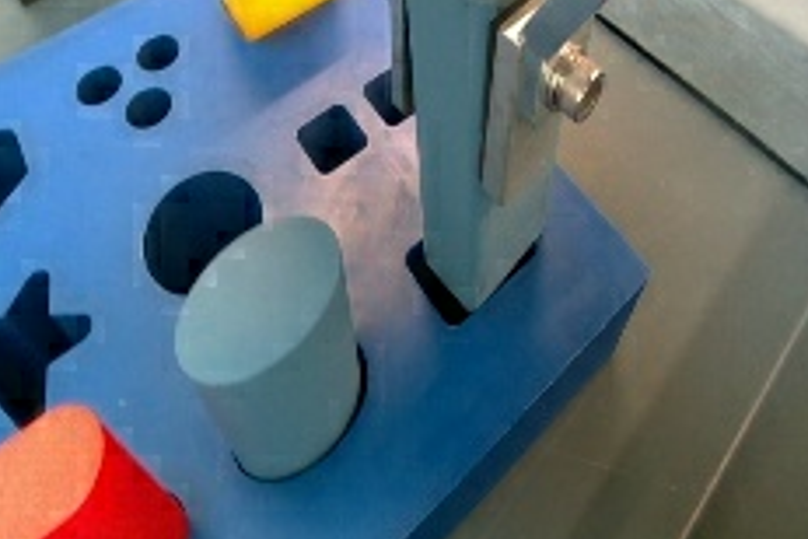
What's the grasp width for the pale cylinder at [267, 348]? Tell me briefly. Roughly 0.046 m.
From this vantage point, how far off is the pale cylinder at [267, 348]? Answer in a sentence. The camera is 0.127 m from the pale cylinder at [267, 348].
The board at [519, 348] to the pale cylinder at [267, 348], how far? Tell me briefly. Estimated: 0.089 m.
